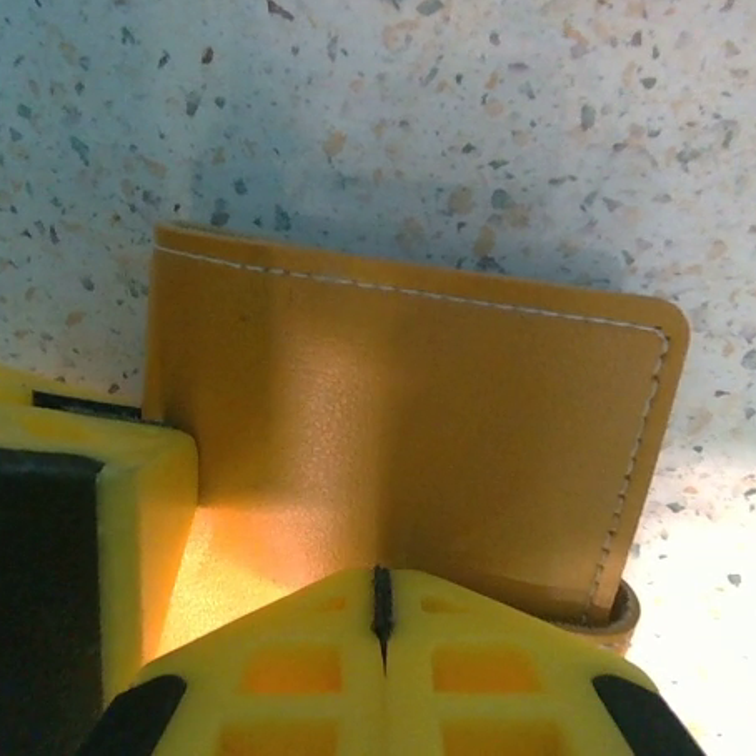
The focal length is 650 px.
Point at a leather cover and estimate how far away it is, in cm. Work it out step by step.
Position in the image: (450, 423)
Endpoints: (147, 393), (651, 470)
Apparent size = √((651 − 147)² + (470 − 393)²) = 510 px
Actual size ≈ 7.3 cm
Distance from the camera = focal length × actual size ÷ apparent size = 650 × 7.3 ÷ 510 = 9.3 cm
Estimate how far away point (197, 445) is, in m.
0.097
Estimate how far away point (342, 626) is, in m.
0.073
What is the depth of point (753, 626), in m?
0.114
